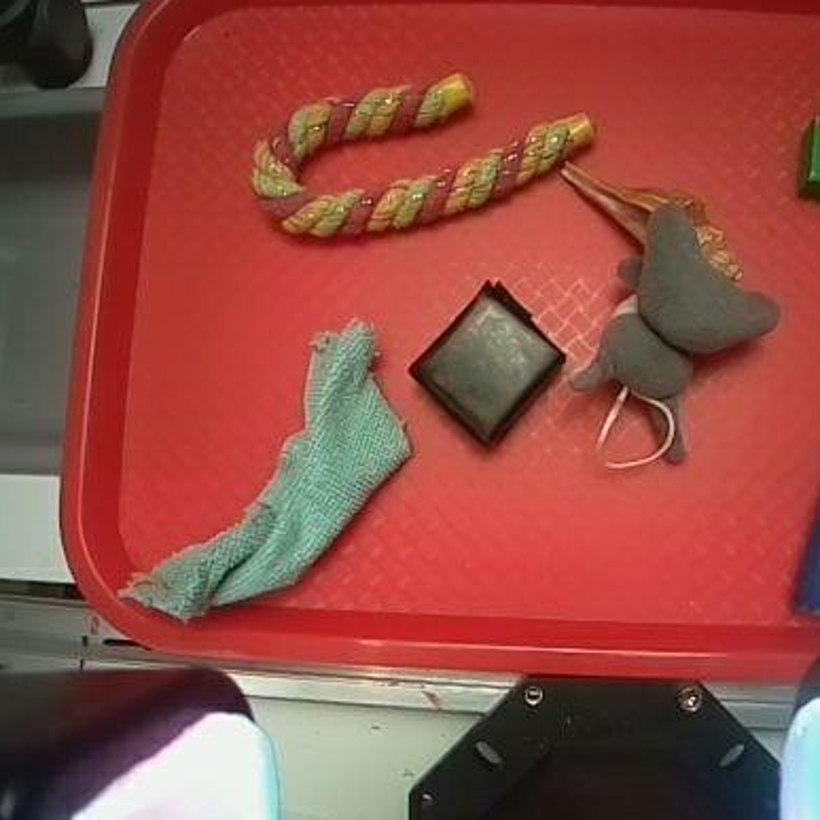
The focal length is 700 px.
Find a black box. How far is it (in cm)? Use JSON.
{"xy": [486, 365], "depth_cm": 26.2}
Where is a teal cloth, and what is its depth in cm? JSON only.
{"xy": [287, 479], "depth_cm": 27.0}
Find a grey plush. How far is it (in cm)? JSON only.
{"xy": [679, 321], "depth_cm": 24.5}
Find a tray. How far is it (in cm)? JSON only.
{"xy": [564, 630], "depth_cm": 27.1}
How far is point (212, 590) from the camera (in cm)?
26.7
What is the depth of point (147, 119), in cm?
29.7
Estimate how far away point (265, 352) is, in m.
0.288
